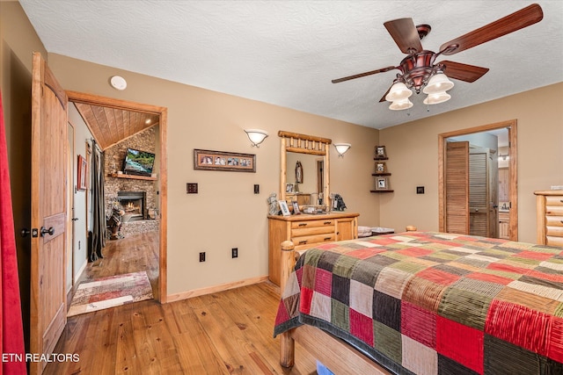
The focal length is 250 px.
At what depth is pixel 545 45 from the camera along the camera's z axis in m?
2.15

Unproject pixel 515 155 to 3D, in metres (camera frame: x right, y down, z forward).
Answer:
(3.00, -0.41, 3.20)

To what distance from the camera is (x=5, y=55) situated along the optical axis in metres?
1.53

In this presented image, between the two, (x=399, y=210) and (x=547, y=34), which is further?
(x=399, y=210)

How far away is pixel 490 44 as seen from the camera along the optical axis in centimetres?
215

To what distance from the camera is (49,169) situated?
180 cm

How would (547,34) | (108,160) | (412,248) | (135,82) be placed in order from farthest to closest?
(108,160)
(135,82)
(547,34)
(412,248)

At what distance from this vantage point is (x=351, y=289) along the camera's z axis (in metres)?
1.24

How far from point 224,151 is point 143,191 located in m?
5.83

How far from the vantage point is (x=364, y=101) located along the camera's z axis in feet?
11.4

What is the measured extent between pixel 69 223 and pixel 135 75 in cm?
184

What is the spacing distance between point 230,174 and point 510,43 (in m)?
3.03

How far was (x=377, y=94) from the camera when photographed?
3.23 meters

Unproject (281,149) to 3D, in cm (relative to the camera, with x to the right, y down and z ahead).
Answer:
(1, -55, 362)

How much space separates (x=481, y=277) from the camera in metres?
1.01

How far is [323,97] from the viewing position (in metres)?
3.33

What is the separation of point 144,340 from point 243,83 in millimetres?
2695

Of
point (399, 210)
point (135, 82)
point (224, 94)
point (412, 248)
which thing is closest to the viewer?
point (412, 248)

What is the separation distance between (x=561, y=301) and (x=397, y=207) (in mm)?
3986

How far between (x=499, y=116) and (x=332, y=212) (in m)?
2.58

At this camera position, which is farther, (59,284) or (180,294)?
(180,294)

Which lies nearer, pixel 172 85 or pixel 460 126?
pixel 172 85

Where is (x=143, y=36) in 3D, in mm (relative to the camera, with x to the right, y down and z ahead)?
(-1129, -1241, 2047)
